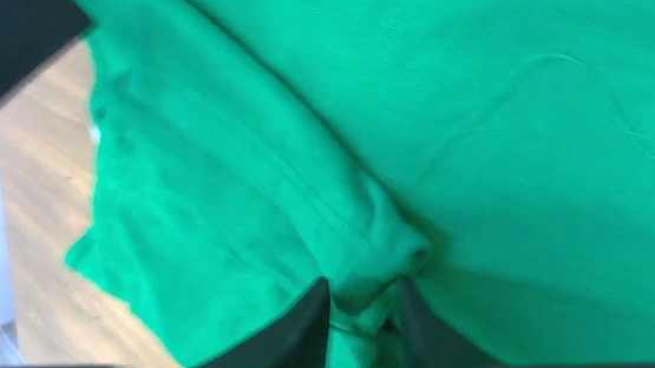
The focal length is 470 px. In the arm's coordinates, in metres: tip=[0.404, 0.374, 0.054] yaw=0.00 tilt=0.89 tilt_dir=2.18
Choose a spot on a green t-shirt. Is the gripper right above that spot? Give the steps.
Green t-shirt: pixel (568, 177)
Going straight down, the gripper lands at: (399, 272)
Error right in the picture ≈ 0.054 m
Error up in the picture ≈ 0.035 m
Picture right, in the arm's axes = (cos(yaw), sin(yaw)) = (cos(0.00), sin(0.00)) = (1.000, 0.000)
Picture up, in the arm's axes = (-sin(yaw), cos(yaw)) = (0.000, 1.000)
Move = error right × picture right + error up × picture up = 0.054 × (1.000, 0.000) + 0.035 × (0.000, 1.000) = (0.054, 0.035) m
Goal = tip + move = (0.404, 0.374) + (0.054, 0.035) = (0.458, 0.409) m
Distance to move = √(0.054² + 0.035²) = 0.064 m
Lined up (within 0.02 m)? 0.064 ≥ 0.02, so no
